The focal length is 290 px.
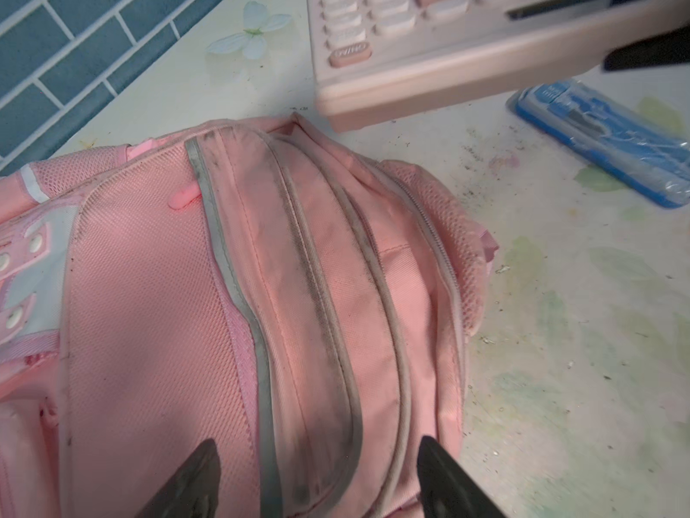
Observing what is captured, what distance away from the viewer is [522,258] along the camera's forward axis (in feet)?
0.857

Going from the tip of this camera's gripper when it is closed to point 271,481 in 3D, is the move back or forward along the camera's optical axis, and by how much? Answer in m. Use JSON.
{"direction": "forward", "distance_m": 0.023}

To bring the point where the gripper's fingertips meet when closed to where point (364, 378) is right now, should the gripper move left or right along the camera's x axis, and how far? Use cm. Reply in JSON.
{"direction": "right", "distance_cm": 1.9}

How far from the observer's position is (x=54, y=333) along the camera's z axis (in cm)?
15.3

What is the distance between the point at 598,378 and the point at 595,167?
17.8 centimetres

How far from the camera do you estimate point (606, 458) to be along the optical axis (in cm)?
20.3

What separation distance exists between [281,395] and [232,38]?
0.453m

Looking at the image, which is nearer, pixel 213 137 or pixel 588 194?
pixel 213 137

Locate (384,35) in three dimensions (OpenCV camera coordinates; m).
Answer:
(0.015, -0.085, 0.128)

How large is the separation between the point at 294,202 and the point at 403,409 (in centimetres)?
11.6

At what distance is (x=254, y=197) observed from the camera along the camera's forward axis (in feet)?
0.546

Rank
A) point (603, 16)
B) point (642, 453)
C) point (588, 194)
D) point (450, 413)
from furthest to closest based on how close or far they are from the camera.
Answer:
point (588, 194)
point (642, 453)
point (450, 413)
point (603, 16)

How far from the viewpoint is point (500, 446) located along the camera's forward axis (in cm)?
20.5

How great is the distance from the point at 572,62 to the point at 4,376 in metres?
0.303

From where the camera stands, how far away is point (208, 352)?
0.136 metres

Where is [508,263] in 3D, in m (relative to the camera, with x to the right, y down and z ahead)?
(0.136, 0.005, 0.260)

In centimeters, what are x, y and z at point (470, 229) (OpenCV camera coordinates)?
(8.0, -1.6, 19.8)

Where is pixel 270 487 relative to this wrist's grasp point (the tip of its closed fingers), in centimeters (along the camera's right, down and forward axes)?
(-2.0, 3.0, 2.2)

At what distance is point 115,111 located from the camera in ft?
1.175

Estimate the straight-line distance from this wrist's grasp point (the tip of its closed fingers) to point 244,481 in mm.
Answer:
49

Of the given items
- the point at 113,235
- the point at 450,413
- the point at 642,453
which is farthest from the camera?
the point at 642,453

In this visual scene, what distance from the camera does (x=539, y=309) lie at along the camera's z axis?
24.4 cm

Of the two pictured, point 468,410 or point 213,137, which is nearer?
point 213,137

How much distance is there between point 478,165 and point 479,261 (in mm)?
148

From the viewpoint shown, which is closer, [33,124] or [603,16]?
[603,16]

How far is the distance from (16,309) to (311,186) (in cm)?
20.7

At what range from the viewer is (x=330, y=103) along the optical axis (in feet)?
0.399
